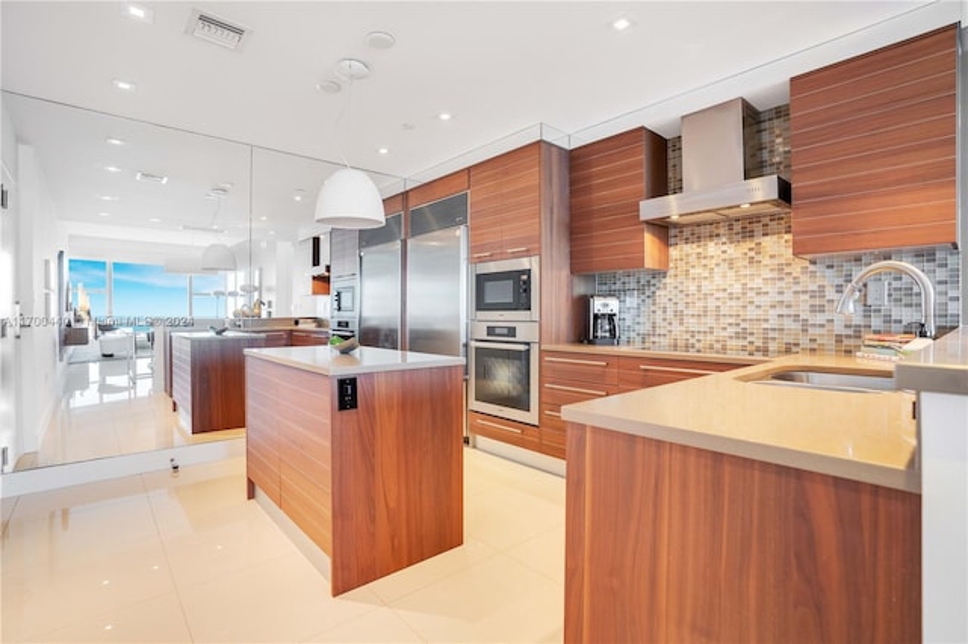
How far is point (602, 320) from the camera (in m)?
3.650
